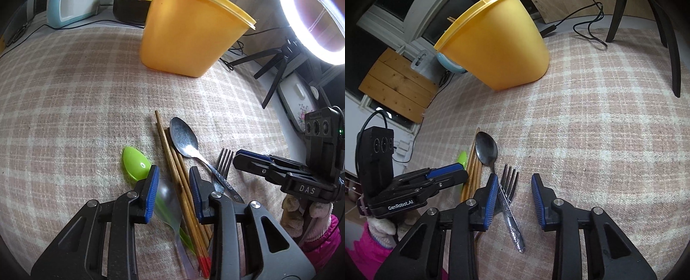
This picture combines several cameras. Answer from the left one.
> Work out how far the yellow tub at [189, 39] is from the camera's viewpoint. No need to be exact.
13 centimetres
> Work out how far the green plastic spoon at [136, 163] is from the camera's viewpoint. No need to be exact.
12 centimetres
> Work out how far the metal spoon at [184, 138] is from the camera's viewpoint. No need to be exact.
15 centimetres
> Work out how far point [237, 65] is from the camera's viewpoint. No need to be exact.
33 centimetres
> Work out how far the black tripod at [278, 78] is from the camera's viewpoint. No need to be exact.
23 centimetres
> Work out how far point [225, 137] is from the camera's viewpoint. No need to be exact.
19 centimetres
